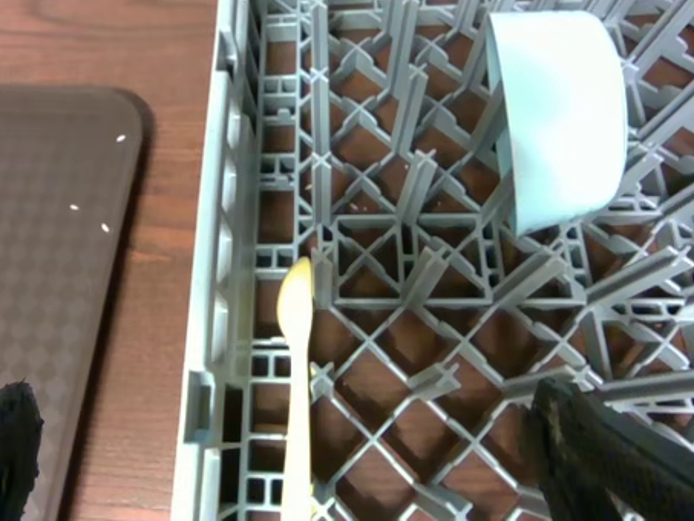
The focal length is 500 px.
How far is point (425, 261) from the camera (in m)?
0.235
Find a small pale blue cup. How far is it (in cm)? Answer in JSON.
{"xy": [555, 115], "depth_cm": 21.5}
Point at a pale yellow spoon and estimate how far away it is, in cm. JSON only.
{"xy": [294, 351], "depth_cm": 28.0}
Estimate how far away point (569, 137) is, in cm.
21.7
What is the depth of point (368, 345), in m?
0.284
